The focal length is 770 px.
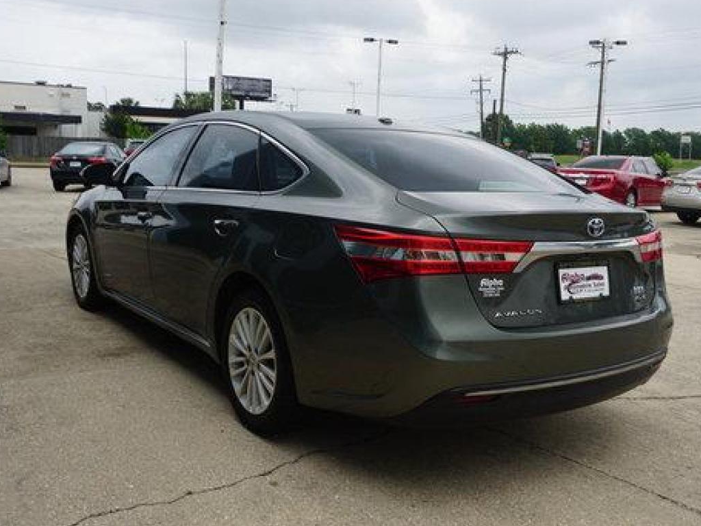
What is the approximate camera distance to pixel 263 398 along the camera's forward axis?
3.72 metres

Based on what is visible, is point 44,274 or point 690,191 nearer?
point 44,274

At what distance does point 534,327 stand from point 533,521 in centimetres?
77

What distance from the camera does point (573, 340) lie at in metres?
3.18

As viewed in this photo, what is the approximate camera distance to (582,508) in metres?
3.08

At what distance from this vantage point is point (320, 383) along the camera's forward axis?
3336 mm

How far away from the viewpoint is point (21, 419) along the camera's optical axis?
395cm

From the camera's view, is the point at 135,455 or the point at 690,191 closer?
the point at 135,455

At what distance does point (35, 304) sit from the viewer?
22.1ft

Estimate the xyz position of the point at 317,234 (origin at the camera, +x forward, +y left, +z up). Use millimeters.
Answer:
(3340, 140, 122)

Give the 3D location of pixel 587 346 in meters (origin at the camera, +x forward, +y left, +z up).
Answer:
(3.23, -1.01, -0.35)

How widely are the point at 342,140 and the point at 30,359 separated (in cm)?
265

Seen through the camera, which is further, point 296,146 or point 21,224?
point 21,224

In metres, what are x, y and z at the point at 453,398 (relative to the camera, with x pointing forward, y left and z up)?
(2.98, -0.40, -0.53)

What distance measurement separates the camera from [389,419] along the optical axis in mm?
3133

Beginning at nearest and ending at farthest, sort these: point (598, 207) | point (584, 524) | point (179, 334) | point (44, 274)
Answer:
point (584, 524)
point (598, 207)
point (179, 334)
point (44, 274)

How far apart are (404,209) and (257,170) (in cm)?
118

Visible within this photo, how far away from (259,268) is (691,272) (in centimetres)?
790

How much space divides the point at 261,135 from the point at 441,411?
6.29ft

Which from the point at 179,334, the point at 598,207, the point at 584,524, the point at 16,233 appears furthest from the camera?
the point at 16,233

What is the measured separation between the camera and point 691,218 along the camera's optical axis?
17.4 metres

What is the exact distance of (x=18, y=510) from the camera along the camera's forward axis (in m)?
2.99

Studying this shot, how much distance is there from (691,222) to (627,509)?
16044 mm
